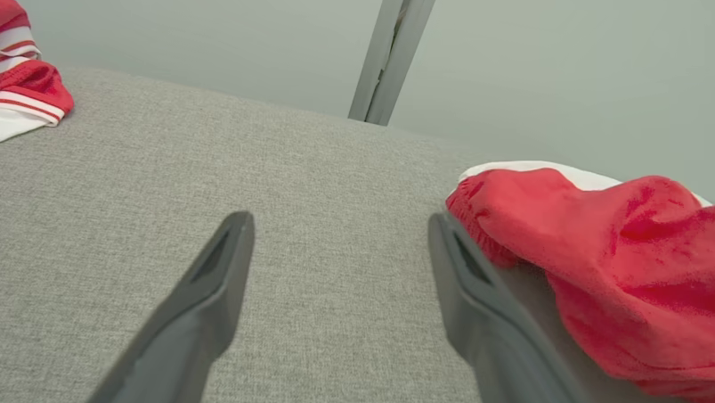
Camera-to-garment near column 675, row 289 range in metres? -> 0.212 m
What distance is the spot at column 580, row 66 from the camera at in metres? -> 0.779 m
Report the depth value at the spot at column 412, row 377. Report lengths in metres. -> 0.211 m
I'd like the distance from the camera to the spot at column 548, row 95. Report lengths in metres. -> 0.806 m
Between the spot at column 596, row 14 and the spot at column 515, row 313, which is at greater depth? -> The spot at column 596, row 14
